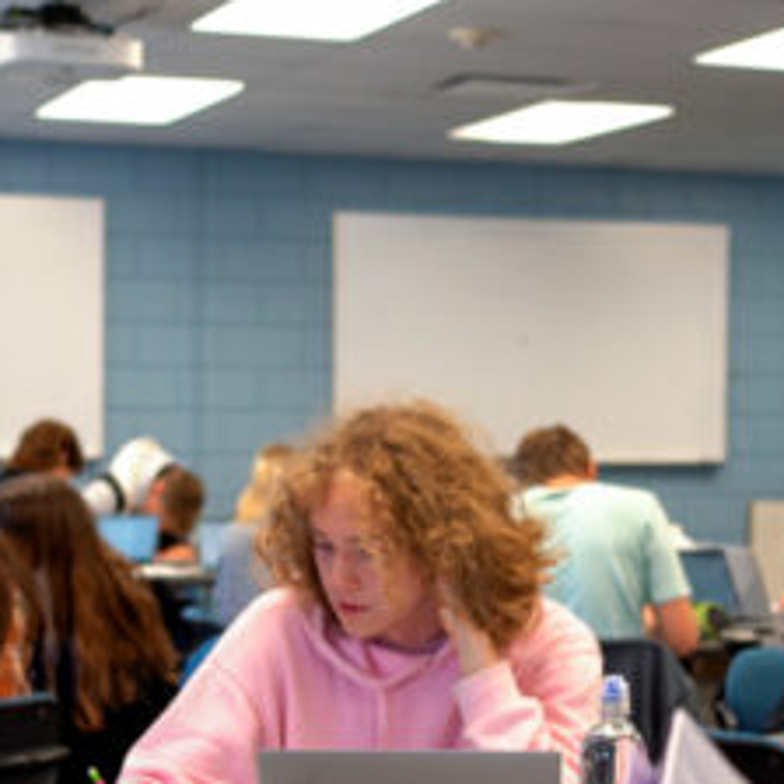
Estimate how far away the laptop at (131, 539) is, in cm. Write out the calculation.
Opposite edges: (99, 529), (158, 529)
Physical size ≈ 23.1 cm
Size in the image = 158 - 99 = 59 px
Focal length ≈ 2100 px
Distance = focal length * physical size / size in the image = 2100 * 23.1 / 59 = 822.2 cm
